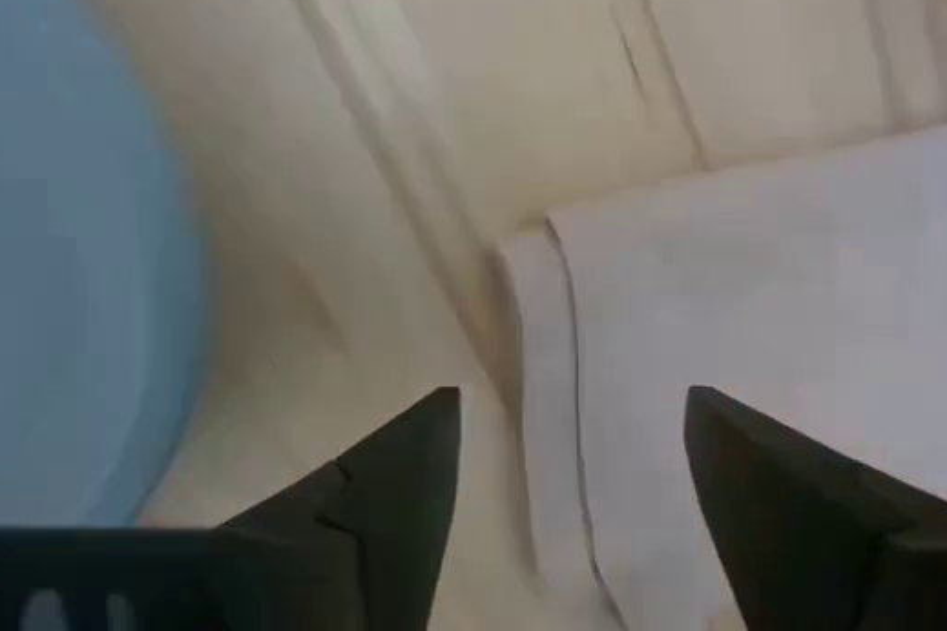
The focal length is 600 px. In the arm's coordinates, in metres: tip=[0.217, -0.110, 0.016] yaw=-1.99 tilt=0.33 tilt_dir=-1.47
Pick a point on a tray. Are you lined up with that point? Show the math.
Tray: at (41, 248)
Going straight down, the gripper lands at: (524, 363)
Error right in the image: about -0.092 m
Error up in the image: about 0.029 m
Image right, in the arm's axes = (cos(yaw), sin(yaw)) = (cos(-1.99), sin(-1.99)) = (-0.407, -0.913)
Image up, in the arm's axes = (-sin(yaw), cos(yaw)) = (0.913, -0.407)
Move = error right * image right + error up * image up = -0.092 * (-0.407, -0.913) + 0.029 * (0.913, -0.407) = (0.064, 0.072) m
Goal = tip + move = (0.217, -0.110) + (0.064, 0.072) = (0.281, -0.038) m
Length of the move = sqrt(0.064^2 + 0.072^2) = 0.096 m
Lined up (within 0.02 m)? 0.096 >= 0.02, so no
